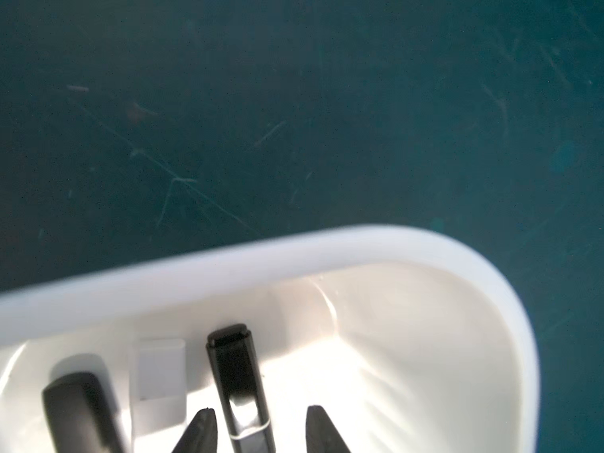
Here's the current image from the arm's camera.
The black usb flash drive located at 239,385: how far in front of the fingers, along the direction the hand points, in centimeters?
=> around 0.8 cm
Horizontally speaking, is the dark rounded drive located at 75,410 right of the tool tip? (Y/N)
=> N
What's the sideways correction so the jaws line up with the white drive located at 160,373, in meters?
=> left 0.037 m
